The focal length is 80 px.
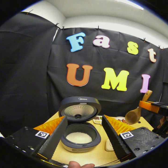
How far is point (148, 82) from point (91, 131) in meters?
0.95

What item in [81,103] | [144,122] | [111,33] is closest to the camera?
[81,103]

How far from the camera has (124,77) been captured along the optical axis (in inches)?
32.40

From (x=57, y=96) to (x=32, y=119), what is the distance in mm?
511

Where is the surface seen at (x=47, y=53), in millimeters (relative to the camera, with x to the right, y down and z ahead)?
(-471, -432, 795)

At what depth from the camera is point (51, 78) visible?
88.7 cm

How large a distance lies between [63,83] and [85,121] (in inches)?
23.99

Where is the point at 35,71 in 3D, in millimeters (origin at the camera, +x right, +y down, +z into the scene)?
(-553, -167, 699)

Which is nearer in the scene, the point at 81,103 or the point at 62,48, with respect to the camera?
the point at 81,103

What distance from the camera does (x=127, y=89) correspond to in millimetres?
817

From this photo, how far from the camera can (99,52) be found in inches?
32.96

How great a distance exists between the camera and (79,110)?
38.2 cm

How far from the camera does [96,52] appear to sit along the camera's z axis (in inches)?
33.10

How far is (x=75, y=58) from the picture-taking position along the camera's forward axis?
872 mm

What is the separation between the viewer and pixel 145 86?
2.407ft

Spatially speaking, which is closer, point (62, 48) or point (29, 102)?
point (29, 102)

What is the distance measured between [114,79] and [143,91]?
443 mm
